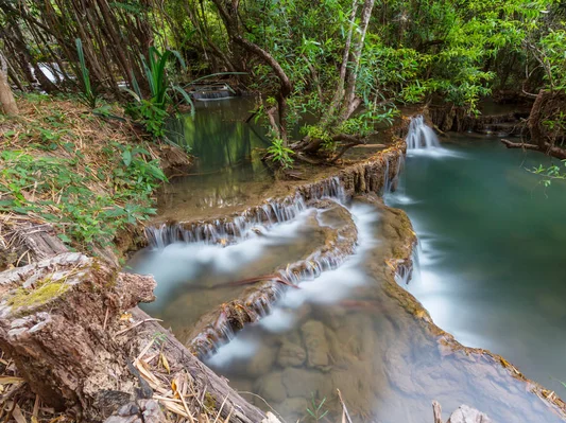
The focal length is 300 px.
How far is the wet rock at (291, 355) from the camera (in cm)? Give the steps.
Opposite edges: (277, 354), (306, 354)
Actual size ≈ 25.0 cm
Apparent size = 306 - 277 = 29 px
Depth = focal length * actual size / apparent size = 300 * 25.0 / 29 = 258.6 cm
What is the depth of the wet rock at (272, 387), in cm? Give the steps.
Opposite edges: (269, 372), (277, 402)
Actual size ≈ 25.2 cm
Apparent size = sqrt((277 - 269)^2 + (402 - 372)^2) = 31 px
Depth = focal length * actual size / apparent size = 300 * 25.2 / 31 = 243.9 cm
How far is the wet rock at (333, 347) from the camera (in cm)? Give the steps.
Opposite edges: (329, 328), (335, 365)
Actual size ≈ 34.4 cm
Apparent size = sqrt((335 - 329)^2 + (365 - 328)^2) = 37 px
Depth = focal length * actual size / apparent size = 300 * 34.4 / 37 = 278.9 cm
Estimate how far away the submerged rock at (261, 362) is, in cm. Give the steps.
Opposite edges: (269, 346), (254, 375)
Actual size ≈ 28.6 cm
Apparent size = sqrt((269 - 254)^2 + (375 - 346)^2) = 33 px
Depth = focal length * actual size / apparent size = 300 * 28.6 / 33 = 260.0 cm
